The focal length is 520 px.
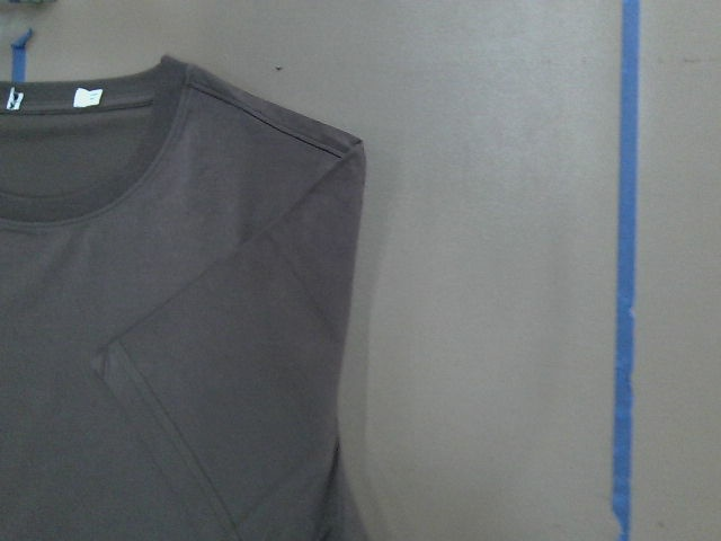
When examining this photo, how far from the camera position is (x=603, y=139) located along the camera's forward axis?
0.31m

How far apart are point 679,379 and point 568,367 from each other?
60 mm

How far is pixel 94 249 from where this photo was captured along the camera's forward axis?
13.39 inches

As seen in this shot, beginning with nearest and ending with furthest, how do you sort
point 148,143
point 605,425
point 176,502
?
1. point 605,425
2. point 176,502
3. point 148,143

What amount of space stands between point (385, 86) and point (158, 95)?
0.15 meters

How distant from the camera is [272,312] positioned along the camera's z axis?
32.2cm

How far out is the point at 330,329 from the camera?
317mm

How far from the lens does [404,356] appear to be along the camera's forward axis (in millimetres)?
311

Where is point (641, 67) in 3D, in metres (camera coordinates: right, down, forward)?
(0.168, -0.121, 0.311)

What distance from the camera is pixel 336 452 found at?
0.31 meters

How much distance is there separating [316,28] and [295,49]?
1.9 centimetres

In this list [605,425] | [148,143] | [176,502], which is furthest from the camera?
[148,143]

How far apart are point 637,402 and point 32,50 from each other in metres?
0.45

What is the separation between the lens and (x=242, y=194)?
1.089 ft

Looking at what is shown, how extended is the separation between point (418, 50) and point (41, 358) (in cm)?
31.2

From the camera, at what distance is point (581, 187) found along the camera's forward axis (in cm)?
30.9

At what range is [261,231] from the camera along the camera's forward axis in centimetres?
32.8

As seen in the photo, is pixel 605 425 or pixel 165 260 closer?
pixel 605 425

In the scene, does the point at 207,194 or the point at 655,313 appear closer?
the point at 655,313

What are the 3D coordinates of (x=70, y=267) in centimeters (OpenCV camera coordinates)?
(-19.1, -0.1, 34.1)

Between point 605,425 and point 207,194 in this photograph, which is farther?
point 207,194

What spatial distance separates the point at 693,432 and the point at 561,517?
3.43 inches

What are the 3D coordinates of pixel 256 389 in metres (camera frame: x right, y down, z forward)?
(-0.064, 0.073, 0.317)
